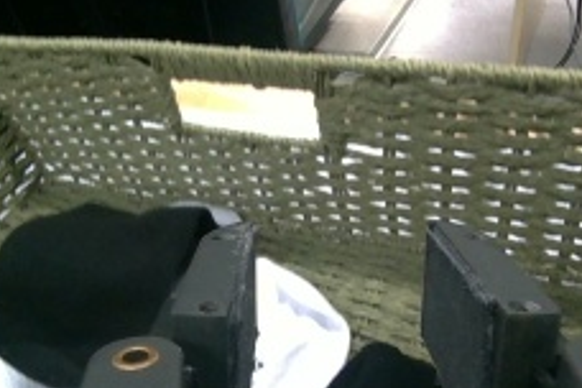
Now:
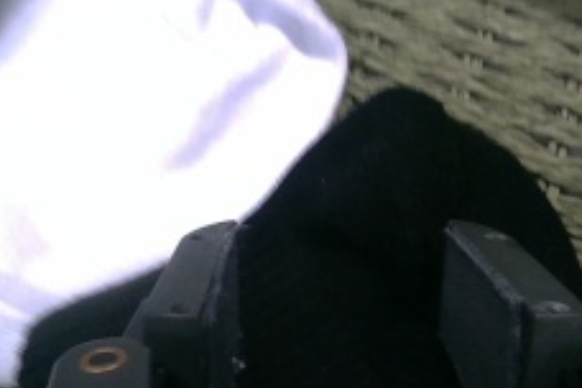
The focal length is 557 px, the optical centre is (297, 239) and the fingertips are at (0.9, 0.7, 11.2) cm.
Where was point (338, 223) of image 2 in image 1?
out of view
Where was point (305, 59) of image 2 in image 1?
[327, 332]
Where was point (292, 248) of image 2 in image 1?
out of view
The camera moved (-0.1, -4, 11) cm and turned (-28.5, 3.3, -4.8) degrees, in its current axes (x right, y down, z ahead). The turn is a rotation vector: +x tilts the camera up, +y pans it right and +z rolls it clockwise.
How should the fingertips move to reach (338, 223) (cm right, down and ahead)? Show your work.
Same point in image 1: out of view, so can't triangulate
Depth by eye: about 10.9 cm
Right of the camera = (x - centre x) * depth / focal length = (338 - 297) * 10.9 / 557 = 0.8 cm
Down from the camera = (y - centre y) * depth / focal length = (223 - 239) * 10.9 / 557 = -0.3 cm
From the fingertips = (right, down, depth) - fingertips = (0.8, -0.3, 10.9) - (0.9, 0.7, 11.2) = (-0.1, -1.0, -0.3) cm
Would closing now pinch that exact spot? maybe
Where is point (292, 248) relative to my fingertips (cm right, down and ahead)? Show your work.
Same point in image 1: out of view, so can't triangulate
Depth by eye: about 11.0 cm
Right of the camera = (x - centre x) * depth / focal length = (292 - 297) * 11.0 / 557 = -0.1 cm
Down from the camera = (y - centre y) * depth / focal length = (248 - 239) * 11.0 / 557 = 0.2 cm
From the fingertips = (right, down, depth) - fingertips = (-0.1, 0.2, 11.0) - (0.9, 0.7, 11.2) = (-1.0, -0.5, -0.2) cm
Would closing now pinch that exact spot? yes
